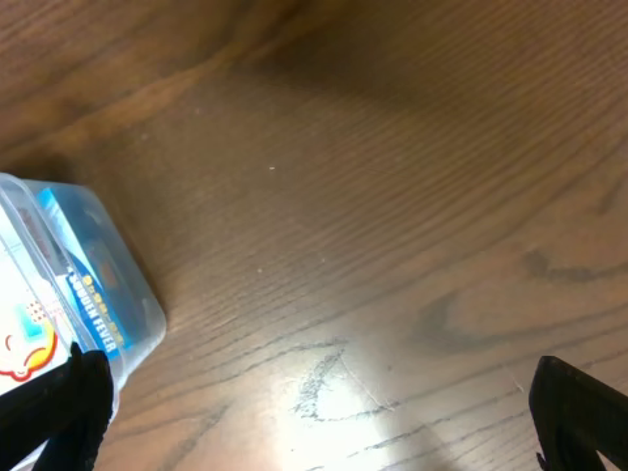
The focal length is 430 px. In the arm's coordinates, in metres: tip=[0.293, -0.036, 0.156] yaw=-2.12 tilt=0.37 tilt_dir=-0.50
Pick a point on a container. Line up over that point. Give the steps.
Container: at (8, 322)
Spot straight below the gripper: (327, 275)
Error right in the image ≈ -0.175 m
Error up in the image ≈ -0.021 m
Image right, in the arm's axes = (cos(yaw), sin(yaw)) = (cos(-2.12), sin(-2.12)) = (-0.522, -0.853)
Image up, in the arm's axes = (-sin(yaw), cos(yaw)) = (0.853, -0.522)
Move = error right × image right + error up × image up = -0.175 × (-0.522, -0.853) + (-0.021) × (0.853, -0.522) = (0.073, 0.160) m
Target = tip + move = (0.293, -0.036) + (0.073, 0.160) = (0.366, 0.124) m
Length of the move = √(0.073² + 0.160²) = 0.176 m
Already lined up (within 0.02 m)? 0.176 ≥ 0.02, so no
